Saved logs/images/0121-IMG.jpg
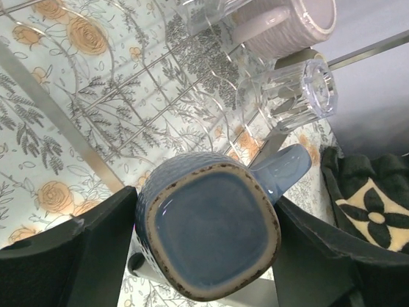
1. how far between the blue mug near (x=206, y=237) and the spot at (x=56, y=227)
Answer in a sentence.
It's about 5.0 centimeters.
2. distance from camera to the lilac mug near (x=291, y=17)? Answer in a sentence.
The camera is 31.2 centimeters from the lilac mug near (x=291, y=17).
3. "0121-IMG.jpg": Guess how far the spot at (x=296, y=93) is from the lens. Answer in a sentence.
It's 29.6 centimeters away.
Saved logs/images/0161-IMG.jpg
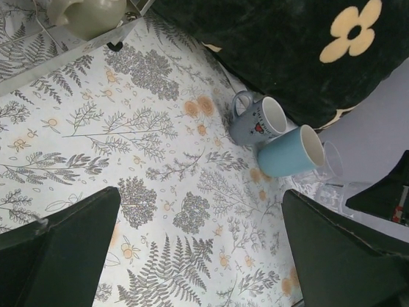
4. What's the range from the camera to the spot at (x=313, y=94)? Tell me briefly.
56.6 centimeters, roughly.
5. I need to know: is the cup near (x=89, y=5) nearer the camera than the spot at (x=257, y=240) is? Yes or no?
Yes.
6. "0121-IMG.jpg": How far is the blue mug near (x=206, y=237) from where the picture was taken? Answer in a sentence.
The camera is 10.0 centimeters from the blue mug near (x=206, y=237).
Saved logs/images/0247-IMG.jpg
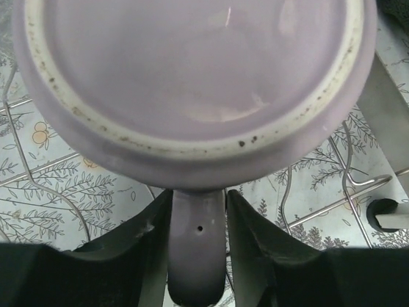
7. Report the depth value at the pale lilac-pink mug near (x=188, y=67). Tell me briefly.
Maybe 8.6 centimeters.
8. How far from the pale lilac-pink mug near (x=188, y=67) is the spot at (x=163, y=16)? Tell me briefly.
Around 1.8 centimeters.
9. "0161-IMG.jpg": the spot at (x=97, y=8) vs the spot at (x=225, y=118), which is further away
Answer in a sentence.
The spot at (x=225, y=118) is the farther one.
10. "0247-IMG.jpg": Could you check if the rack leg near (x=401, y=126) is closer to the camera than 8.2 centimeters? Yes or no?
No.
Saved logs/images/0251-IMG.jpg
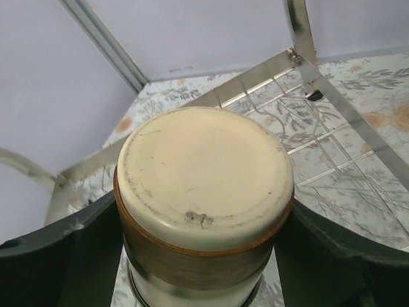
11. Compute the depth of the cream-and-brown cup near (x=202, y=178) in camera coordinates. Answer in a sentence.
That's 9.7 centimeters.
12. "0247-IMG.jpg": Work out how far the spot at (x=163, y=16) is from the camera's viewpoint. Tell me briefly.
8.8 centimeters or so.
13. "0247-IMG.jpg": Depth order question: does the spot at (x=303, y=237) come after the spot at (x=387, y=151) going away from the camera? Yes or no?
Yes.
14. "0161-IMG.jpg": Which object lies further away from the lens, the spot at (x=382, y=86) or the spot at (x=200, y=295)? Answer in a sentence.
The spot at (x=382, y=86) is the more distant one.
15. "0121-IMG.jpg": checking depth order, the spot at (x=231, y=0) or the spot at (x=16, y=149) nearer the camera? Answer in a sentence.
It looks like the spot at (x=16, y=149) is nearer.
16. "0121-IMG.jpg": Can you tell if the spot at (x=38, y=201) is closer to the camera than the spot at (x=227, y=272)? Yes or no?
No.
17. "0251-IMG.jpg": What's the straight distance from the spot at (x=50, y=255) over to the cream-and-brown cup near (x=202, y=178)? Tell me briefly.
Straight line: 5.0 centimeters.
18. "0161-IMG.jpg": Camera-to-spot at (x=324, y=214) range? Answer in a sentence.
That's 10.5 centimeters.
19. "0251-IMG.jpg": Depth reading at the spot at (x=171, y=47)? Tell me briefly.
Approximately 55.5 centimeters.
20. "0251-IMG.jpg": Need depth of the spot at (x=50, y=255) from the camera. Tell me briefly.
Roughly 7.4 centimeters from the viewpoint.
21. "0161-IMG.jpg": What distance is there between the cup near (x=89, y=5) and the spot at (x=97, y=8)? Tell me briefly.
About 0.8 centimeters.
